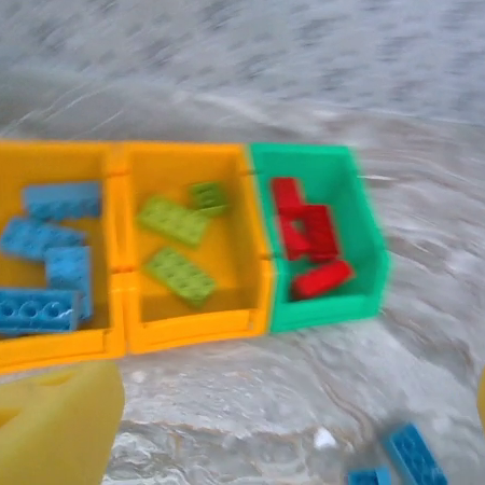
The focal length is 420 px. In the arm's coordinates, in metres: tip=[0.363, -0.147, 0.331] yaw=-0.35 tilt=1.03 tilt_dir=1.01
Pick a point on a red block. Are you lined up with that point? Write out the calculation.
Red block: pixel (322, 279)
Going straight down, the gripper lands at: (176, 457)
Gap right in the image ≈ 0.120 m
Gap up in the image ≈ 0.161 m
Image right, in the arm's axes = (cos(yaw), sin(yaw)) = (cos(-0.35), sin(-0.35)) = (0.939, -0.343)
Image up, in the arm's axes = (-sin(yaw), cos(yaw)) = (0.343, 0.939)
Move = gap right × image right + gap up × image up = 0.120 × (0.939, -0.343) + 0.161 × (0.343, 0.939) = (0.168, 0.110) m
New position = tip + move = (0.363, -0.147) + (0.168, 0.110) = (0.531, -0.037) m
Distance to move = √(0.168² + 0.110²) = 0.201 m
Lined up (within 0.02 m)? 0.201 ≥ 0.02, so no
